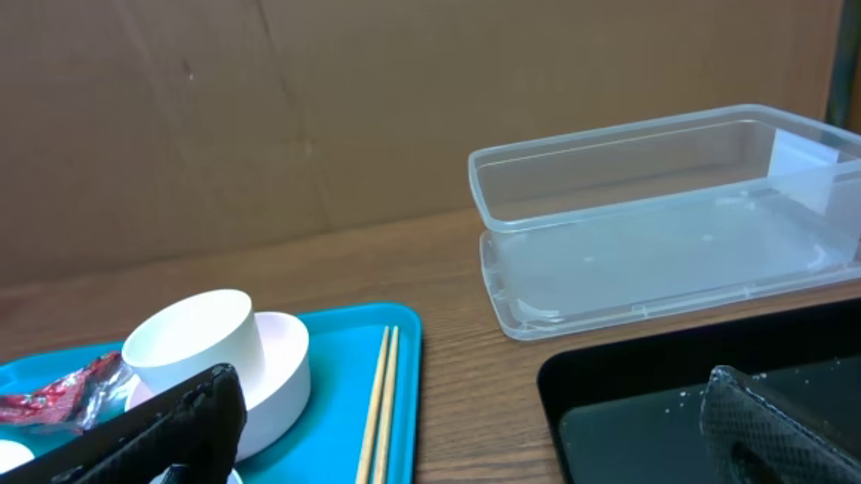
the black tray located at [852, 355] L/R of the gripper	right
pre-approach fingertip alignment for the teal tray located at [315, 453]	10.3cm to the left, 20.3cm down
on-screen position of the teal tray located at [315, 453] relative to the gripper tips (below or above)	below
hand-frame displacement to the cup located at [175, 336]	20.0cm to the left, 13.7cm down, 18.6cm forward
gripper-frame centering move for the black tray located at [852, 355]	25.6cm to the right, 14.8cm down
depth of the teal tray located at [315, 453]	31.6cm
